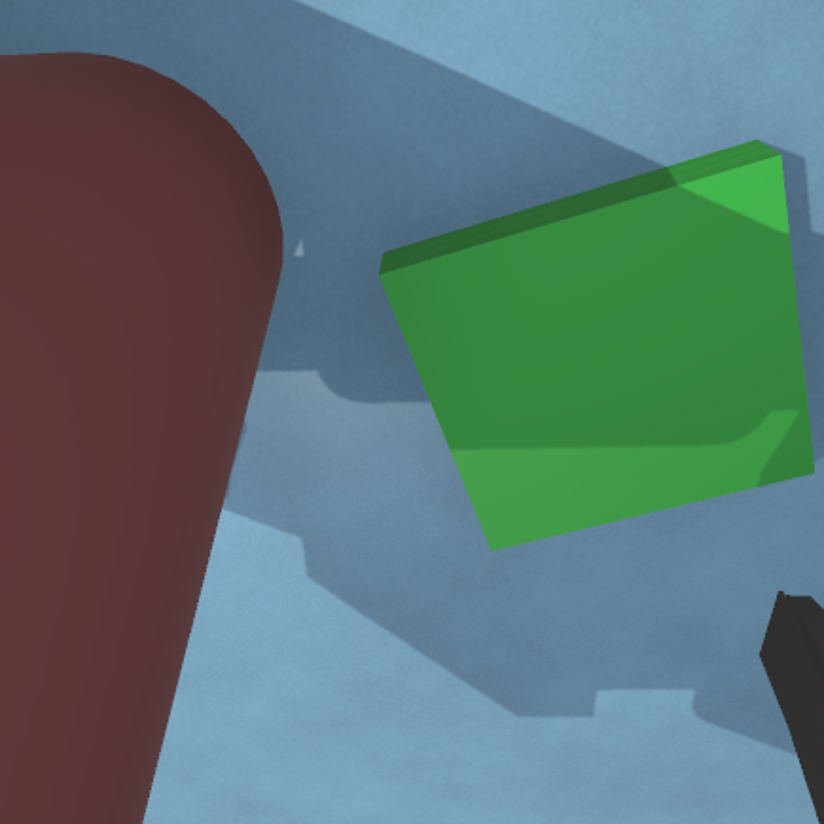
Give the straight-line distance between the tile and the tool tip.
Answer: Approximately 50 mm.
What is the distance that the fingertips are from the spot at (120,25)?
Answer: Approximately 104 mm.
